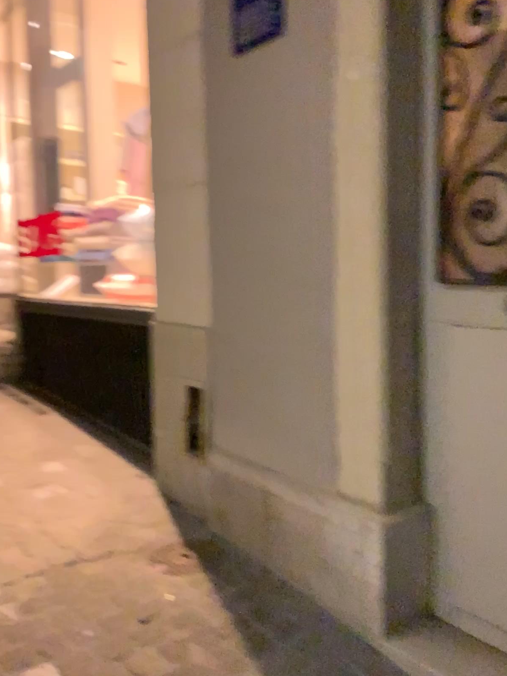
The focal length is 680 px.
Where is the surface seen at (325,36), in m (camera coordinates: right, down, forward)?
(0.21, -0.87, 1.93)

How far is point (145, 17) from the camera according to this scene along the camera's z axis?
2.50 metres

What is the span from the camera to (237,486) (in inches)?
91.7

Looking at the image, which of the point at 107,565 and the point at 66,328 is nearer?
the point at 107,565

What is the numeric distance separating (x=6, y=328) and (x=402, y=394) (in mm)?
3062

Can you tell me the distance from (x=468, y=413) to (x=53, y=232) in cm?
302

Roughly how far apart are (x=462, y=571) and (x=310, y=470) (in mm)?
510

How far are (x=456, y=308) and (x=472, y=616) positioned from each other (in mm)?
804

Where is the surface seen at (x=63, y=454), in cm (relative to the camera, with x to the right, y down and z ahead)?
(-87, 53, 312)

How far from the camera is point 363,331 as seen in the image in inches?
75.9

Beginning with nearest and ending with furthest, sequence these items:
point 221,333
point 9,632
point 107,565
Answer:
point 9,632
point 107,565
point 221,333

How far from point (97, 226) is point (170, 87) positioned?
4.36 ft

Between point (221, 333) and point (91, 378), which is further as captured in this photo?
point (91, 378)

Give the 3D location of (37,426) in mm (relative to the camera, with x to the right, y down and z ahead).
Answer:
(-1098, 448, 3460)

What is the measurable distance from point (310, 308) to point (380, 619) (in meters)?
0.87

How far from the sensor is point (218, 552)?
93.0 inches

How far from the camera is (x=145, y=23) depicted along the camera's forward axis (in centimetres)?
250

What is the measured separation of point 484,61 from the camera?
1647 mm

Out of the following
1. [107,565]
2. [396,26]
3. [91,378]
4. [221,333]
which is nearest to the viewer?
[396,26]

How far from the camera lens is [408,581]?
1.95 m

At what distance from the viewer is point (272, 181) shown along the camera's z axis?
7.06 ft

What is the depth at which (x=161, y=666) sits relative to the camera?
1761 millimetres

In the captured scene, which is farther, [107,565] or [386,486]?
[107,565]
